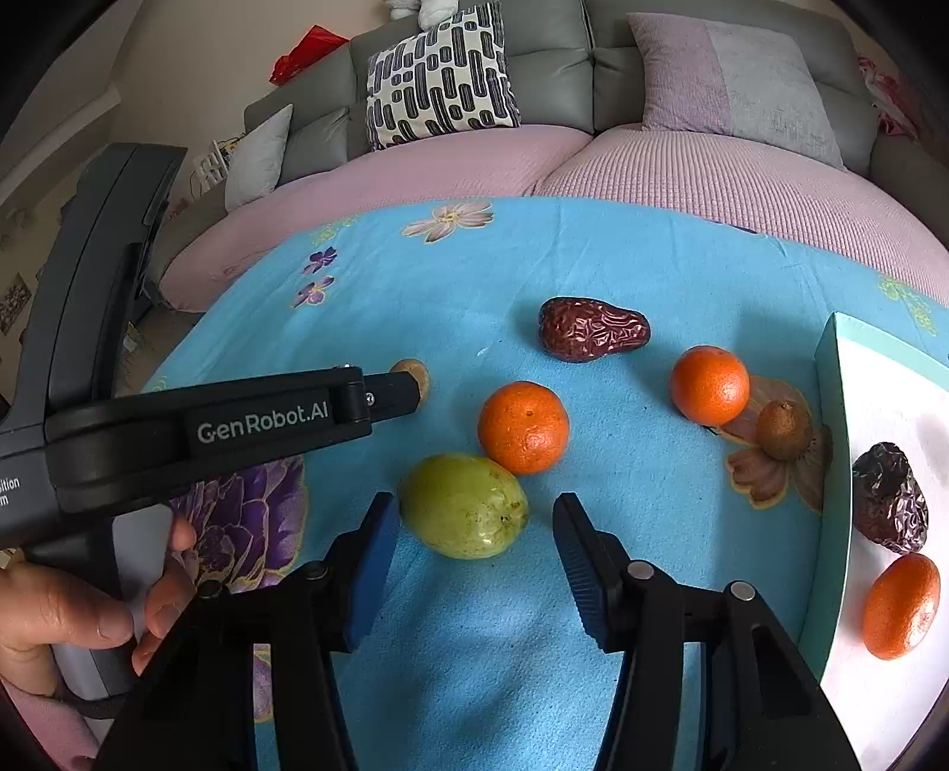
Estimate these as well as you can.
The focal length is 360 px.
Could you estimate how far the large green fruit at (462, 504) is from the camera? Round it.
11 cm
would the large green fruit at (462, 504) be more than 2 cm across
yes
